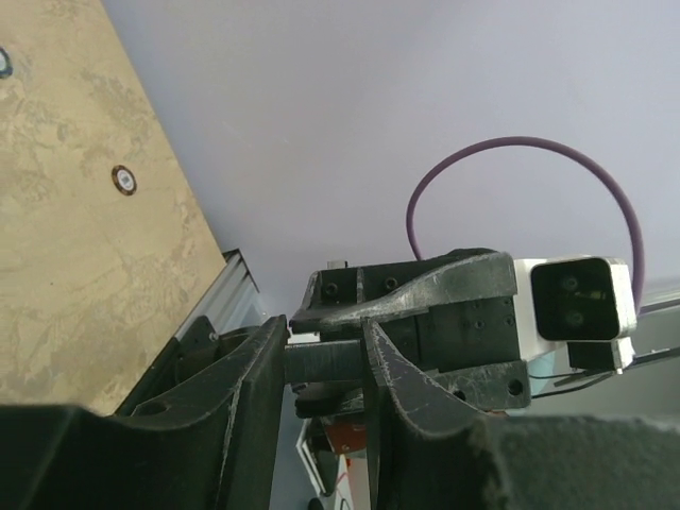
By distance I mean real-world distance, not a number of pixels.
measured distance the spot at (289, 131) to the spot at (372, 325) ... 0.595 m
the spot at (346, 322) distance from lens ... 0.147 m
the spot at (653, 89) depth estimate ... 0.605 m
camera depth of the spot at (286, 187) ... 0.713 m
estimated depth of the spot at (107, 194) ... 0.494 m
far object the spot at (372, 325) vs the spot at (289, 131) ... the spot at (289, 131)
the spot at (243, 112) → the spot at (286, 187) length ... 0.138 m
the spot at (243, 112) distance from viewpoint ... 0.662 m
